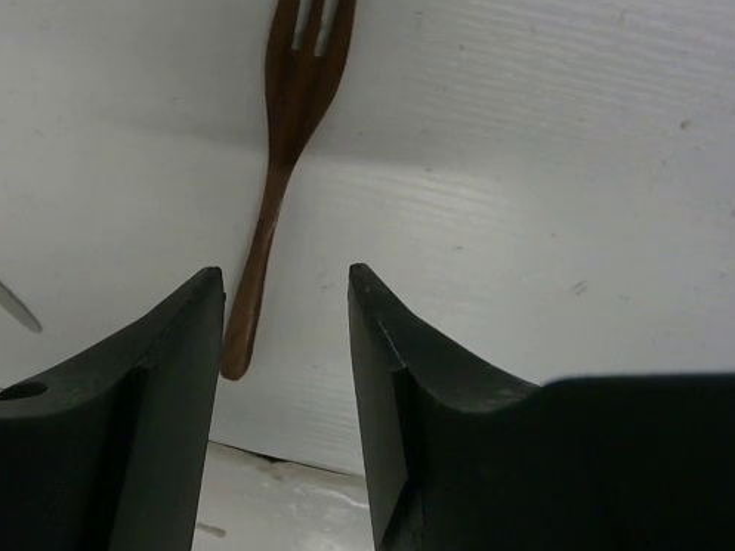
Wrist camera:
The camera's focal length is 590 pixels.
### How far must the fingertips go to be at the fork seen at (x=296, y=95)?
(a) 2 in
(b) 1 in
(a)

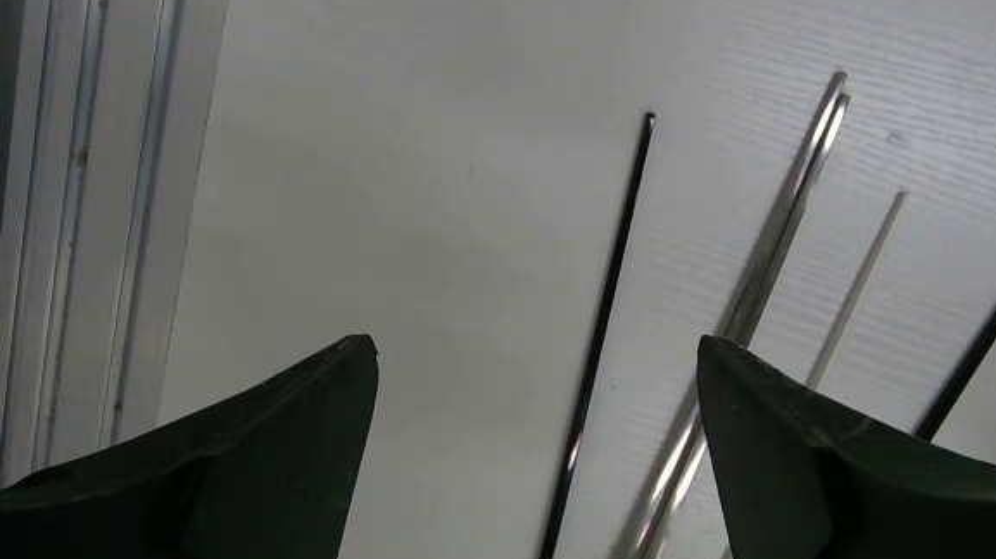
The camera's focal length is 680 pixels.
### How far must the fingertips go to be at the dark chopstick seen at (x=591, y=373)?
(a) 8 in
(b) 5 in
(b)

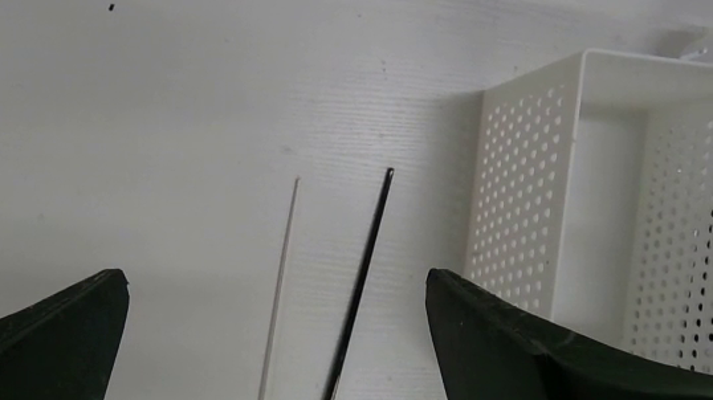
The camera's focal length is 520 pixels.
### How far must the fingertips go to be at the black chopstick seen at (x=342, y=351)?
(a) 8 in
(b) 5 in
(a)

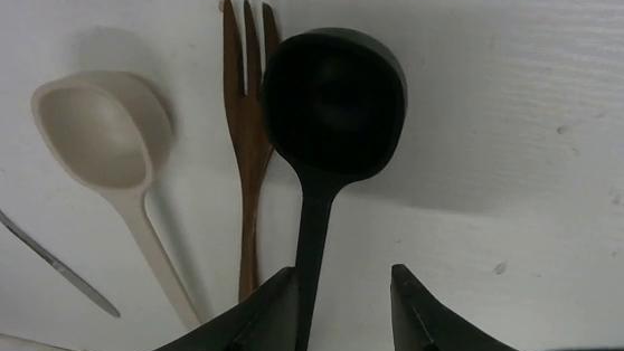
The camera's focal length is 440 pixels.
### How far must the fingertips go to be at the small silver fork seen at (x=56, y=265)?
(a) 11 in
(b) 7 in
(b)

